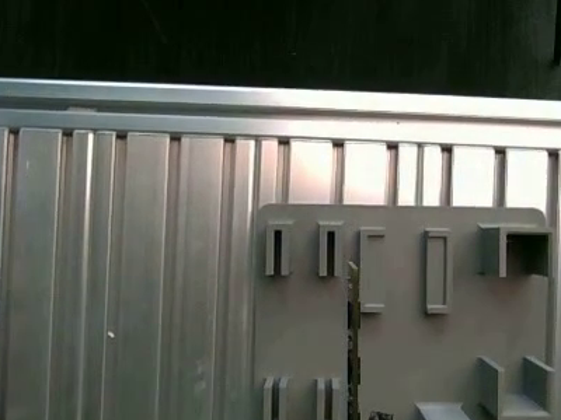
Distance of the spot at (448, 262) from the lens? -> Approximately 38.0 cm.
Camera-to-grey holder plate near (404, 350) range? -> Approximately 39.0 cm.
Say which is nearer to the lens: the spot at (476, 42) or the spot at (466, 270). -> The spot at (466, 270).
